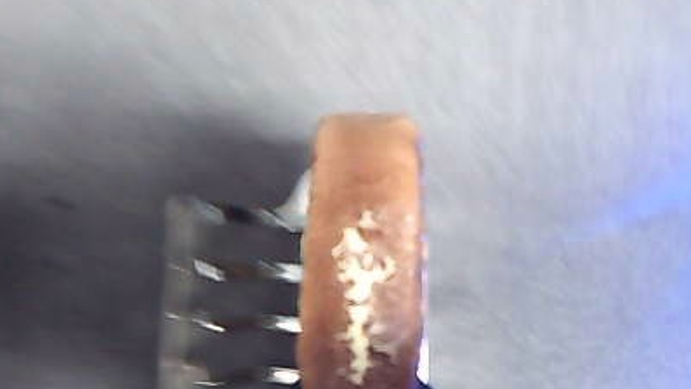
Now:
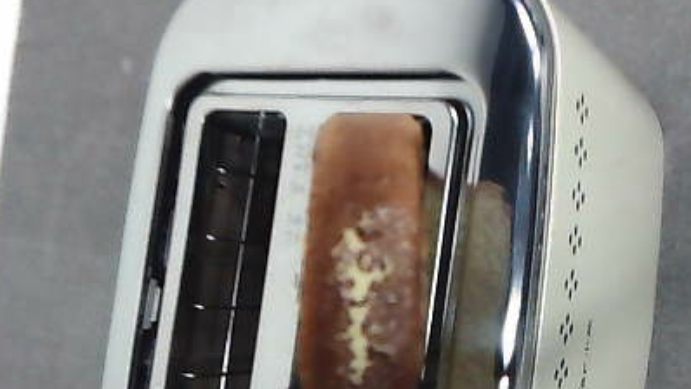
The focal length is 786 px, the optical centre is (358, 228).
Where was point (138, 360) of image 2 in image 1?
out of view
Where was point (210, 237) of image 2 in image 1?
out of view
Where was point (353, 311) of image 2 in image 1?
moved
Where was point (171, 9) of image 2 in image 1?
out of view
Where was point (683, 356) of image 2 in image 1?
out of view
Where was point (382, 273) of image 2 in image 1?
moved
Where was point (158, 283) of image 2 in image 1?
out of view
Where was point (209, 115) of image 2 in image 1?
out of view
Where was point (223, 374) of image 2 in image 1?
out of view
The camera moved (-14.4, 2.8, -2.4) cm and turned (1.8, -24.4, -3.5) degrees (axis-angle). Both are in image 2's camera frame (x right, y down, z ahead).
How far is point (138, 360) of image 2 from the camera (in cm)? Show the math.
Match in image 1: out of view, so can't triangulate
Depth ≈ 28.4 cm
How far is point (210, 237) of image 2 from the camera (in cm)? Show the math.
Match in image 1: out of view, so can't triangulate
Depth ≈ 28.5 cm
